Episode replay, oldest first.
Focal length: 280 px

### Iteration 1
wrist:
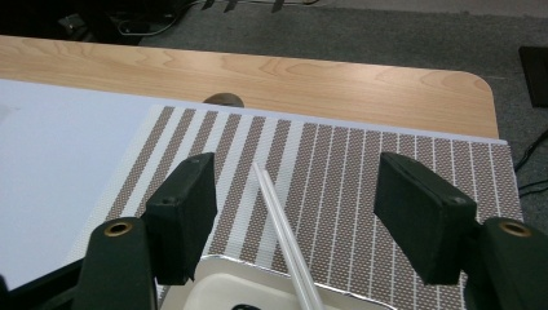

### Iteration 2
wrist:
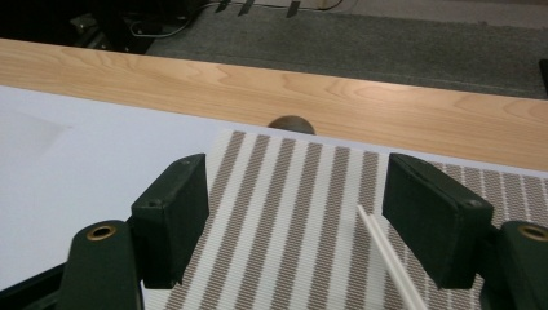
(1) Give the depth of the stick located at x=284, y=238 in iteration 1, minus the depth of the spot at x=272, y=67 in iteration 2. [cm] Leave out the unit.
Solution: -104.5
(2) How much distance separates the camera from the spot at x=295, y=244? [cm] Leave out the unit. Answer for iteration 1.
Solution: 17.9
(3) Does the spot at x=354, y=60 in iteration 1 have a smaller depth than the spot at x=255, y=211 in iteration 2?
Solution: No
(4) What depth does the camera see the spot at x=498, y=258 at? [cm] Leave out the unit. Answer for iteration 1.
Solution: 5.7
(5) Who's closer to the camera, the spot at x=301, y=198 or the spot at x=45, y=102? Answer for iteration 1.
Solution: spot at x=301, y=198
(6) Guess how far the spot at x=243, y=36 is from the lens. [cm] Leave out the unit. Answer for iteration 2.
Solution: 135.7
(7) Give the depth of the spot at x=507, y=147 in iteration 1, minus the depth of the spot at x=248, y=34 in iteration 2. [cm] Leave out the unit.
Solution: -116.1
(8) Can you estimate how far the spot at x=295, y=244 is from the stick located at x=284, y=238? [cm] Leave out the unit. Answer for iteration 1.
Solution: 0.9
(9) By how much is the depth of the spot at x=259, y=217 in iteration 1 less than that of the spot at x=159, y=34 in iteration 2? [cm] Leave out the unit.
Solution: 120.3
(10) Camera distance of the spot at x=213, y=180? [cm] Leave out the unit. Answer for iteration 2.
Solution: 23.0
